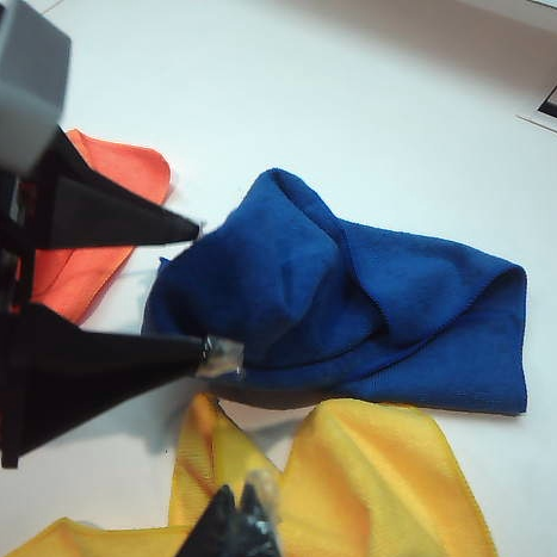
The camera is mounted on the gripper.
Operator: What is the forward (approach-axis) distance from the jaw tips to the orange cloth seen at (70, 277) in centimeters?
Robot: 27.8
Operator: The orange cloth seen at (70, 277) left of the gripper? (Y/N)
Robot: Y.
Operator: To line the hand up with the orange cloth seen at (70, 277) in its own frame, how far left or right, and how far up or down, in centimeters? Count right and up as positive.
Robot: -15.8, -12.2
